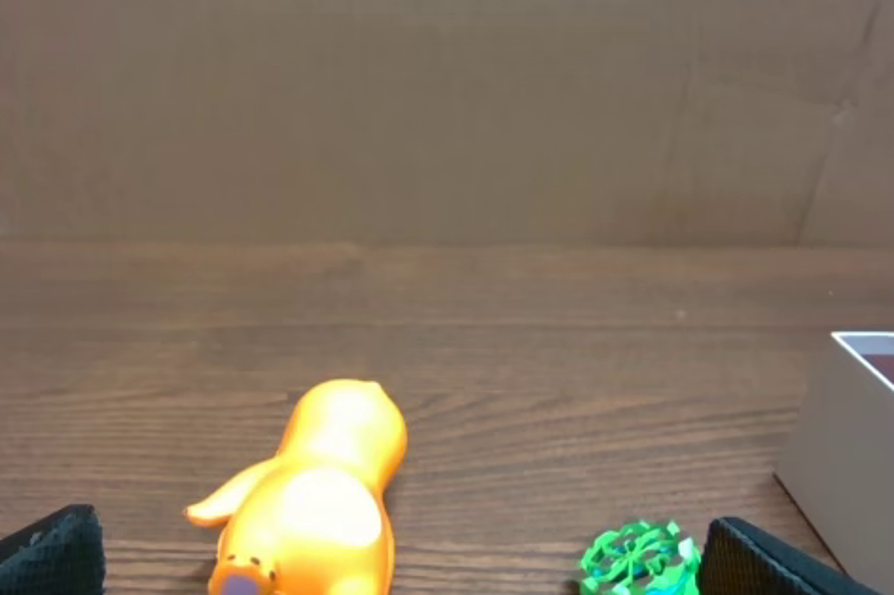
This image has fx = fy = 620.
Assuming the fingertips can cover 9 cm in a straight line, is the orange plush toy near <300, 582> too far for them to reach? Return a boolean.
true
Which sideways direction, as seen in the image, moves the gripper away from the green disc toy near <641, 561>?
left
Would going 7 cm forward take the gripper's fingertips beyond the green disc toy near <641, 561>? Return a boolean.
false
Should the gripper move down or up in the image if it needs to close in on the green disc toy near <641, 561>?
down
